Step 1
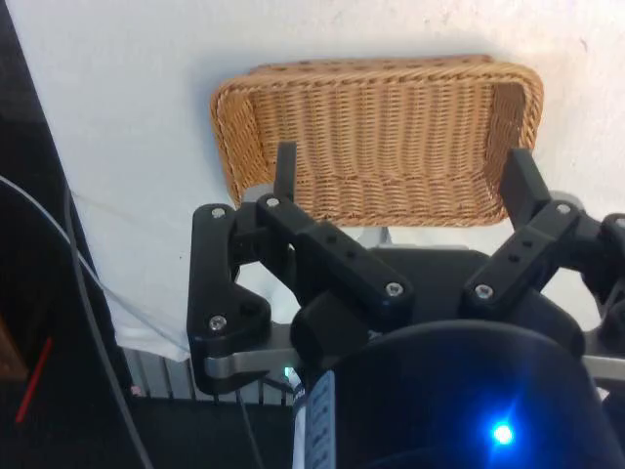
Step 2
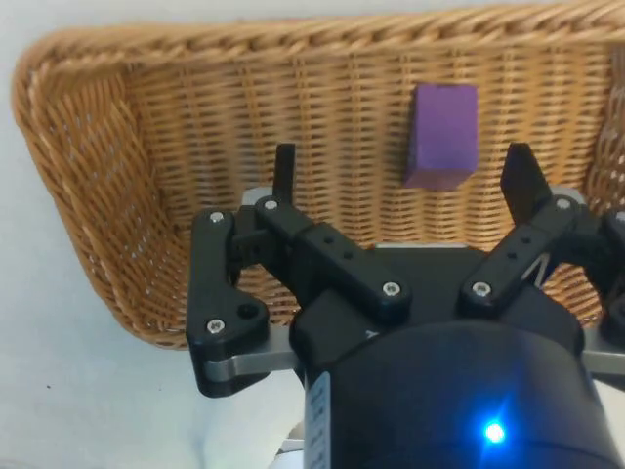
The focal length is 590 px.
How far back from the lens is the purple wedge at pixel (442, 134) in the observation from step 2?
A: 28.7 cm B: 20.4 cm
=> A
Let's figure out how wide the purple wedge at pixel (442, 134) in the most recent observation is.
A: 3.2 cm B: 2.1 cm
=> A
